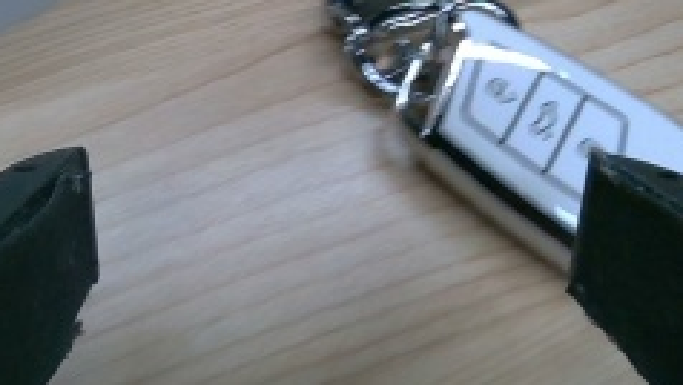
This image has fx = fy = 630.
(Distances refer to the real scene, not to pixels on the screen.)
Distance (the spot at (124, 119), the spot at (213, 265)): 1.6 inches
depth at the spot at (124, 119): 5.4 inches
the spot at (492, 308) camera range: 5.3 inches
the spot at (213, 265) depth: 5.0 inches
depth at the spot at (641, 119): 5.3 inches
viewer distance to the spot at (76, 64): 5.5 inches
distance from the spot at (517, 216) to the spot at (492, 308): 0.8 inches
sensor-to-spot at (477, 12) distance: 5.5 inches
